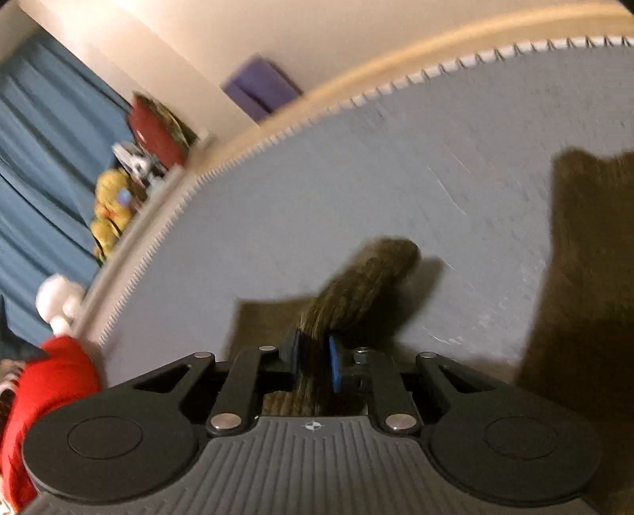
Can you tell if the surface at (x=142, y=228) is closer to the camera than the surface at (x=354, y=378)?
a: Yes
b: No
b
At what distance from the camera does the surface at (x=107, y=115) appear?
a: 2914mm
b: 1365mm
b
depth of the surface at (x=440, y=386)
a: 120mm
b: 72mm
b
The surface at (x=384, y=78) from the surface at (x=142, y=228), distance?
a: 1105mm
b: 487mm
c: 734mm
a
